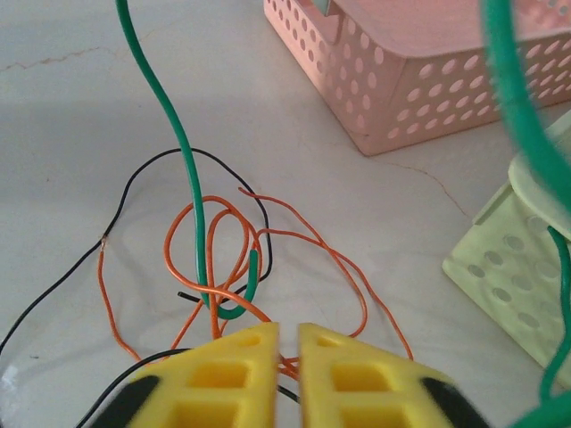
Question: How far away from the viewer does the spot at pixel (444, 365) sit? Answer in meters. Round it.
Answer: About 0.17 meters.

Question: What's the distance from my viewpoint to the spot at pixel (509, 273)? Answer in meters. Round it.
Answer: About 0.15 meters.

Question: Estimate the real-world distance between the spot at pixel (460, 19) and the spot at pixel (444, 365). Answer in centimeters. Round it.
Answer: About 34 centimeters.

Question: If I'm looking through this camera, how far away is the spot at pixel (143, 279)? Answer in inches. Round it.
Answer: About 7 inches.

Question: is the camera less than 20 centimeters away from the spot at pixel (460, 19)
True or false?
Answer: False.

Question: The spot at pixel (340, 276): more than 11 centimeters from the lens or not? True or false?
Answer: True.

